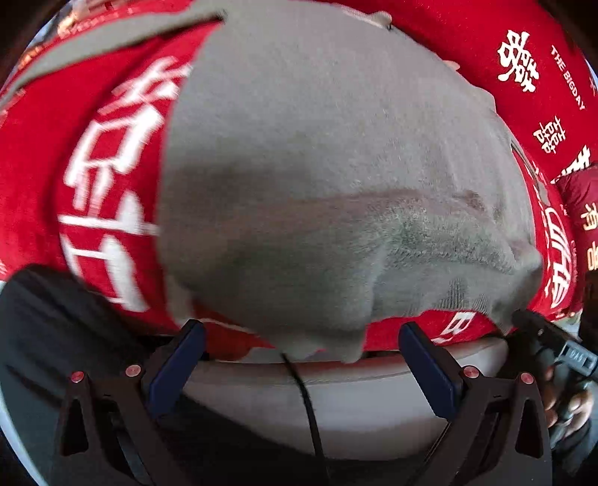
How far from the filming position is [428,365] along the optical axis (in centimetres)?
7.4

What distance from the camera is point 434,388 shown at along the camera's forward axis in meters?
0.067

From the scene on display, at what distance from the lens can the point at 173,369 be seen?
0.230ft

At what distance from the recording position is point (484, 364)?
0.589ft

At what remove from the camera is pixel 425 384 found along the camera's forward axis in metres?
0.073

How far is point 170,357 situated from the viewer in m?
0.072

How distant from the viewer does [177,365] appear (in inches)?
2.91

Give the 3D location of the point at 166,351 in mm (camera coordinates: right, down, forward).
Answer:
(-54, 39, 75)

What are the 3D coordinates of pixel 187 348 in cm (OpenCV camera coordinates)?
(-4.8, 4.0, 8.4)

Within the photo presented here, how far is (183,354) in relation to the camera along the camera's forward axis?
0.081 meters

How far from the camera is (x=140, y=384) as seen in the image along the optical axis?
0.055m

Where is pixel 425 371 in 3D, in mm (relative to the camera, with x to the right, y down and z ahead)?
(51, 48, 76)

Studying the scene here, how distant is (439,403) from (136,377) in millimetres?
109
